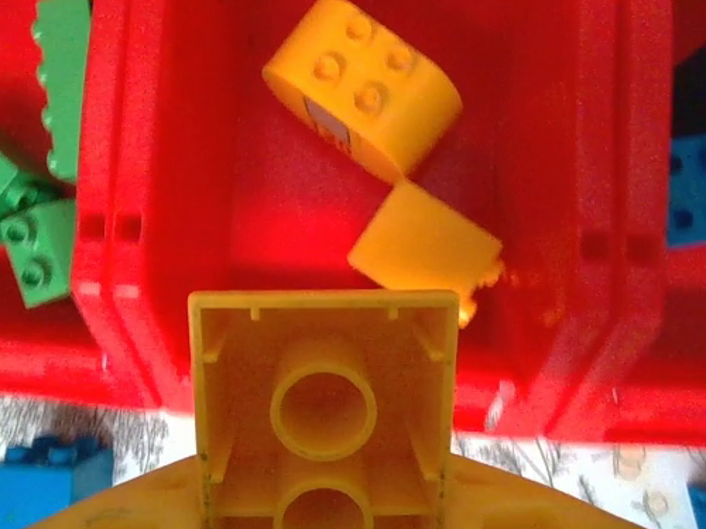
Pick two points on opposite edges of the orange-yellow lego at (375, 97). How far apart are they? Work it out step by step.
Real span: about 5.9 cm
Edges: (292, 32), (434, 143)
Span in pixels = sqrt((434 - 292)^2 + (143 - 32)^2) = 180 px
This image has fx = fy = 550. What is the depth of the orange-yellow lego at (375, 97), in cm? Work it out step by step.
Depth = focal length * real span / span in pixels = 550 * 5.9 / 180 = 18.0 cm
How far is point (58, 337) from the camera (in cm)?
18.1
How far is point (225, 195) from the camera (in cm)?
20.0
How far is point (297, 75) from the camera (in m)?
0.175
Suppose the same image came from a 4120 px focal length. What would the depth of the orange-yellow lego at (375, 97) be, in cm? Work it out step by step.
Depth = focal length * real span / span in pixels = 4120 * 5.9 / 180 = 135.0 cm
